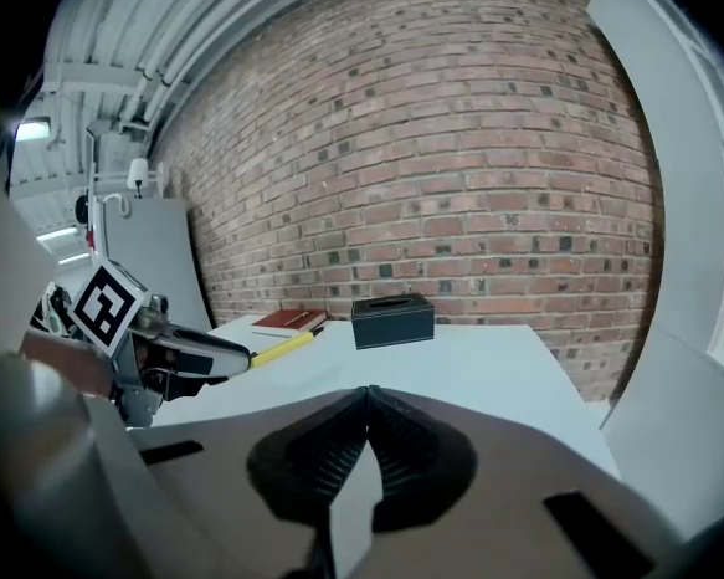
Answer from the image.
[INFO] the knife near 282,344 depth (from camera): 0.22 meters.
[INFO] the point at 447,180 camera range: 0.43 meters.
[INFO] estimated depth of the point at 390,251: 0.54 meters.
[INFO] range to the point at 316,245: 0.64 meters.
